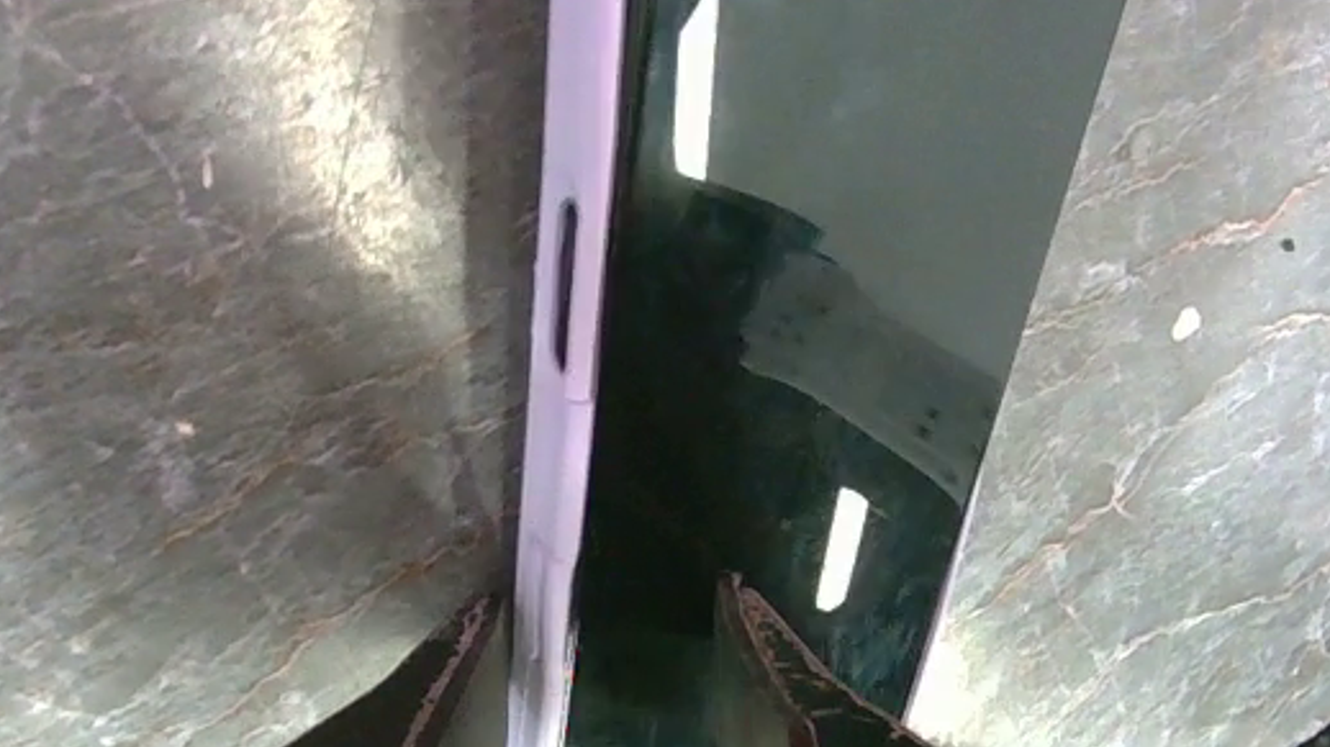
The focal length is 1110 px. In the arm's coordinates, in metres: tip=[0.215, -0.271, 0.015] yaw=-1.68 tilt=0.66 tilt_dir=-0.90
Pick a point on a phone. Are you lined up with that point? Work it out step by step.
Phone: at (812, 165)
Spot straight below the gripper: (598, 604)
Error right in the picture: about 0.032 m
Error up in the picture: about 0.057 m
Picture right, in the arm's axes = (cos(yaw), sin(yaw)) = (cos(-1.68), sin(-1.68)) = (-0.109, -0.994)
Picture up, in the arm's axes = (-sin(yaw), cos(yaw)) = (0.994, -0.109)
Move = error right * picture right + error up * picture up = 0.032 * (-0.109, -0.994) + 0.057 * (0.994, -0.109) = (0.053, -0.038) m
New position = tip + move = (0.215, -0.271) + (0.053, -0.038) = (0.268, -0.309) m
Length of the move = sqrt(0.053^2 + (-0.038)^2) = 0.065 m
Lined up (within 0.02 m)? 0.065 >= 0.02, so no
